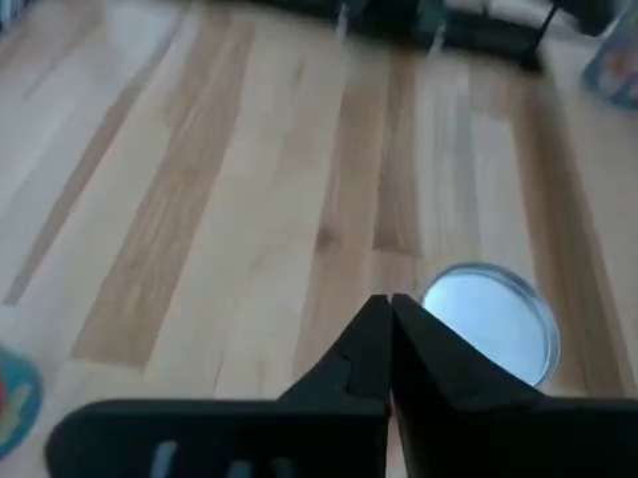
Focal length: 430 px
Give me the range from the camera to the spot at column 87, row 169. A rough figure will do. 34 cm
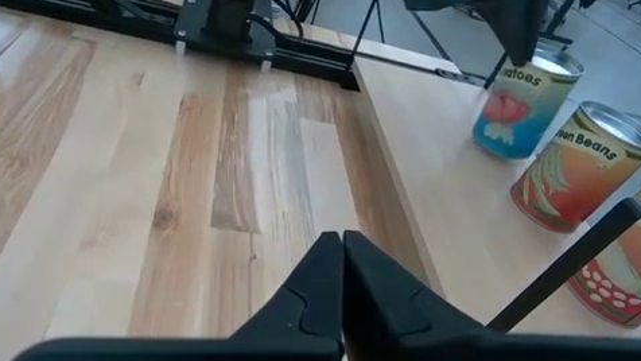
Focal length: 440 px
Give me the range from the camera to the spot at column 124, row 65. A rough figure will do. 46 cm
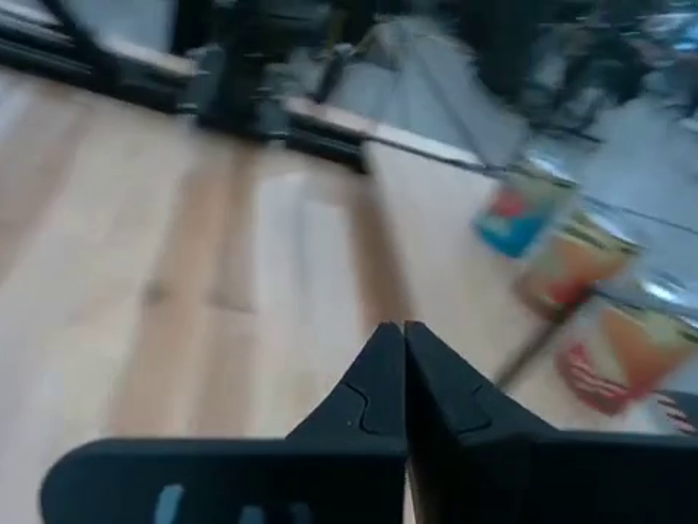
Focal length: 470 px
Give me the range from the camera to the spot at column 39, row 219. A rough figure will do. 36 cm
